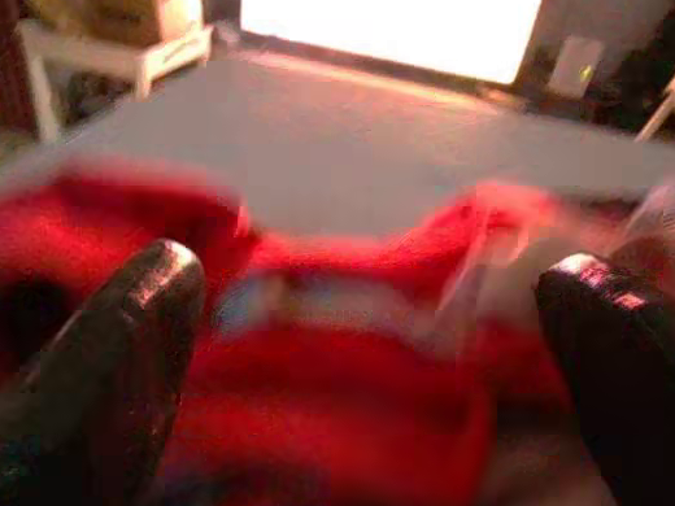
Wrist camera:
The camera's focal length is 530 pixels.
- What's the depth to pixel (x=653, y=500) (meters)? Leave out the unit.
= 0.072
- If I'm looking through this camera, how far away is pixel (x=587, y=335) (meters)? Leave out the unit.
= 0.086
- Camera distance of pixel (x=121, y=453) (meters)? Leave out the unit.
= 0.067
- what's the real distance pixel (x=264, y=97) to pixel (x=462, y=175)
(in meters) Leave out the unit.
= 0.215
